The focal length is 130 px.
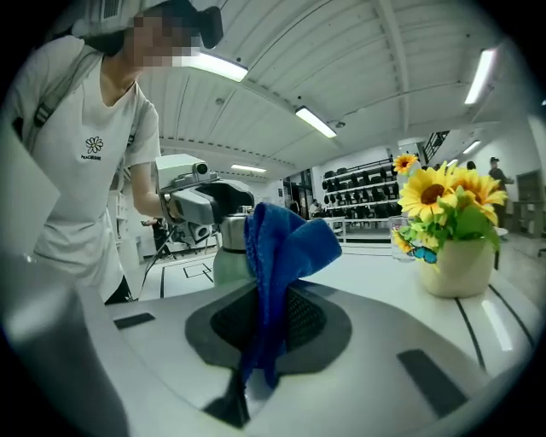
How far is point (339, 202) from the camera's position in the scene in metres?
3.29

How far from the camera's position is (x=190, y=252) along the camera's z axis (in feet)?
12.36

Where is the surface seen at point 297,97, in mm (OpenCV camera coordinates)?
(388, -1989, 1696)

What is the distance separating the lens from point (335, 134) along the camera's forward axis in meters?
2.26

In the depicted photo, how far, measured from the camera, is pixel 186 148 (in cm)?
246.2

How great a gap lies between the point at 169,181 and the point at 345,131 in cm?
374.6

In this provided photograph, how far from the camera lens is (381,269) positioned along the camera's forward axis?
8.25 inches

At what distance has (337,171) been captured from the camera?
3.28 metres

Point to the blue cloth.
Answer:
(283, 247)

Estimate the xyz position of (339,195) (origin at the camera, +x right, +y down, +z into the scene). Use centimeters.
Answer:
(174.5, -54.0, 323.0)

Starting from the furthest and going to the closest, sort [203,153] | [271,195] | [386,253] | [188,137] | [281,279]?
1. [271,195]
2. [203,153]
3. [188,137]
4. [386,253]
5. [281,279]

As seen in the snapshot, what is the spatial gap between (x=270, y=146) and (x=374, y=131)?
2844 mm

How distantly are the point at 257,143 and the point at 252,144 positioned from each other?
141 millimetres

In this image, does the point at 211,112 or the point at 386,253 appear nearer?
the point at 386,253

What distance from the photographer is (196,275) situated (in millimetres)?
292

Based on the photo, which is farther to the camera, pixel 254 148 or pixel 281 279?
pixel 254 148

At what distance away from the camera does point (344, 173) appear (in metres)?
3.06

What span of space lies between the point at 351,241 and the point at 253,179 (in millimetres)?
4324
